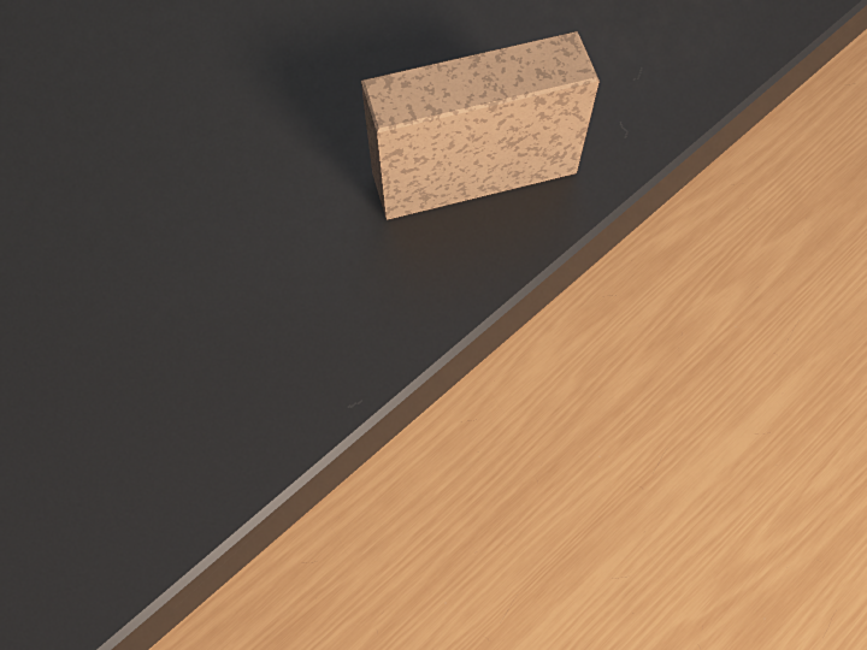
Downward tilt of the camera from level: 66°
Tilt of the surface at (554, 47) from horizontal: 0°
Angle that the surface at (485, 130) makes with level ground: 90°
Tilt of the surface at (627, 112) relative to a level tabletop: 0°
